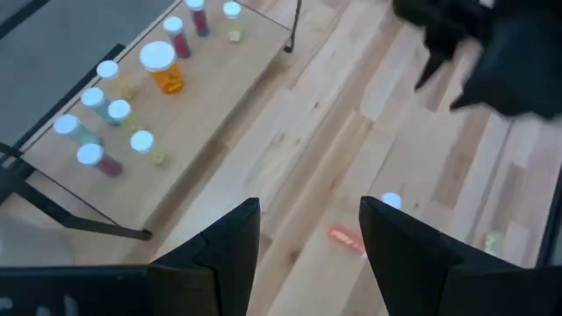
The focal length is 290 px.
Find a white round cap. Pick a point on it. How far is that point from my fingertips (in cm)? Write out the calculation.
Where the fingertips would meet: at (310, 210), depth: about 11.0 cm
White round cap: at (156, 53), depth: about 37.7 cm
Forward = object depth - fingertip depth = 37.7 - 11.0 = 26.7 cm
Right of the fingertips: about -18.0 cm
Down from the fingertips: about -16.3 cm
Distance = sqrt(forward^2 + right^2 + down^2) = sqrt(26.7^2 + (-18.0)^2 + (-16.3)^2) = 36.1 cm
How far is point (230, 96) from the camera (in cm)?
44.1
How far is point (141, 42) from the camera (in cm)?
46.0
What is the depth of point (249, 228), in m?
0.084
